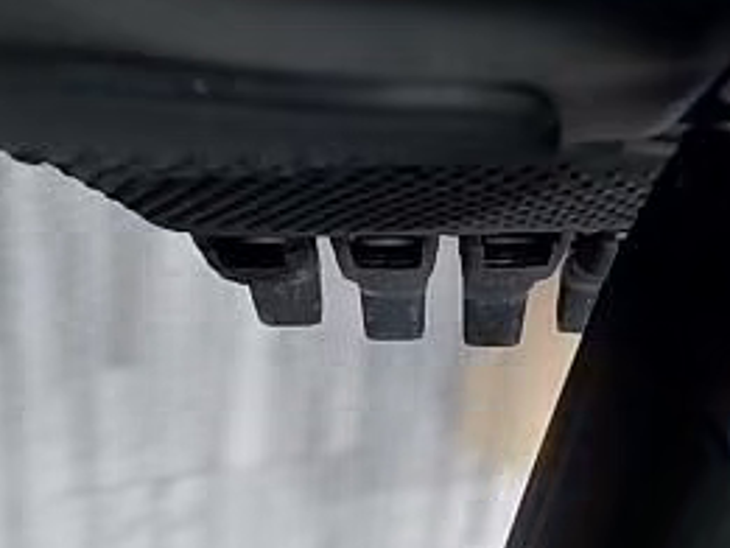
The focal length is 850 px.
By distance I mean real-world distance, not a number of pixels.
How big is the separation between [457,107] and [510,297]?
0.381 ft

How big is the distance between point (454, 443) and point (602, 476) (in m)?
0.888

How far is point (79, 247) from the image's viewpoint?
655 mm

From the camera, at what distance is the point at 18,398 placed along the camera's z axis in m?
0.657

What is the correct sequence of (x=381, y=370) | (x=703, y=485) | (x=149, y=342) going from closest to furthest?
(x=703, y=485) < (x=149, y=342) < (x=381, y=370)

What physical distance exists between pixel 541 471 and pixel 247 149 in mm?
35

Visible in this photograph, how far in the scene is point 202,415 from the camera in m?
0.746

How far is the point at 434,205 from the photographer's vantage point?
9.5 centimetres

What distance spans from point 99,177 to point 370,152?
0.102 feet

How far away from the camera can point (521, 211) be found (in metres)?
0.096

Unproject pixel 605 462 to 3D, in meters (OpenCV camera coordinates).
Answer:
(0.018, 0.014, 0.060)

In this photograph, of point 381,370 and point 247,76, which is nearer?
point 247,76

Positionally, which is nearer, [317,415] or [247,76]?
[247,76]

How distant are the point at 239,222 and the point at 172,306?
621 mm

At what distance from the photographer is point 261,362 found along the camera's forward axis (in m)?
0.764

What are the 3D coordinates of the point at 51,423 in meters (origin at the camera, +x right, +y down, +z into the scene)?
(-0.236, 0.117, 0.674)

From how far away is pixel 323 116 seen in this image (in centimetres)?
6.4

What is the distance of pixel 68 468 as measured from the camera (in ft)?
2.263

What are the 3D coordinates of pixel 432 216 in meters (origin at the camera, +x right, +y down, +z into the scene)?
(0.008, -0.006, 0.098)

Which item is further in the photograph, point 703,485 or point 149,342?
point 149,342

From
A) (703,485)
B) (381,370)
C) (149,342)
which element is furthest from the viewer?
(381,370)

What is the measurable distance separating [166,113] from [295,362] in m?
0.726

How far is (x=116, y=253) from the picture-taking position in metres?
0.671
